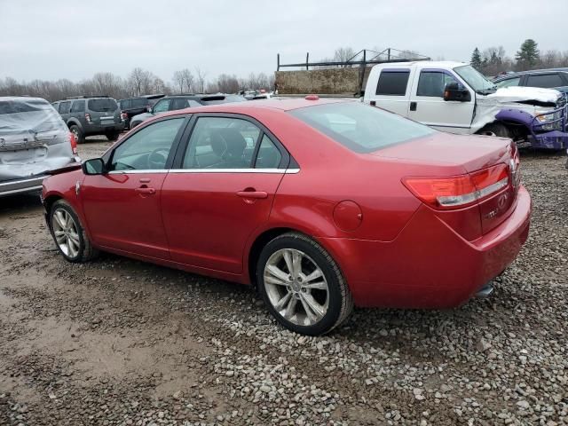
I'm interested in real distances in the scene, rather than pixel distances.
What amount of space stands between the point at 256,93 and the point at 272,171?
2067cm

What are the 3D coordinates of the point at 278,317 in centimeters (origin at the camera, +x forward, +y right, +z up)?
(329, -4, -73)

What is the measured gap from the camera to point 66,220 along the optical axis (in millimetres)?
4879

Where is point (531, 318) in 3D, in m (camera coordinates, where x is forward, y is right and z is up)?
(3.19, 1.68, -0.72)

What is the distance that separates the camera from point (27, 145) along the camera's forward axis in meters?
7.08

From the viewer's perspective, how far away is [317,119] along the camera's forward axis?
329 centimetres

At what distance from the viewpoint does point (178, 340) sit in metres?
3.26

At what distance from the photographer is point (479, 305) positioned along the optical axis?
3.38 m

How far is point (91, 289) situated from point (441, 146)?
320 centimetres

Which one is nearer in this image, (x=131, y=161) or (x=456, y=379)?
(x=456, y=379)

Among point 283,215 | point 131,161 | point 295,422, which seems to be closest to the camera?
point 295,422

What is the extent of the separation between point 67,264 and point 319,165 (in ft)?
10.9

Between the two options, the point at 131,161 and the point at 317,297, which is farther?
the point at 131,161

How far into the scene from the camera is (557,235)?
4.72m

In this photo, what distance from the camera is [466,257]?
8.34 feet

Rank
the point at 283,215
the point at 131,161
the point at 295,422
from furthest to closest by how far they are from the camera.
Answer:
the point at 131,161 > the point at 283,215 > the point at 295,422

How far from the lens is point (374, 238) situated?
267cm

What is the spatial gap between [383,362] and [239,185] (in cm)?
149

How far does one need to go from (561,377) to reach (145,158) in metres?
3.39

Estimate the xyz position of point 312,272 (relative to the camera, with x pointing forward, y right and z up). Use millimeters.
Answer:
(3039, 187, -383)

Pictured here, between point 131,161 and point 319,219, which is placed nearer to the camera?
point 319,219

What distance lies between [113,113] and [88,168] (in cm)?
1574

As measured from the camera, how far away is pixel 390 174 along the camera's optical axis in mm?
2672
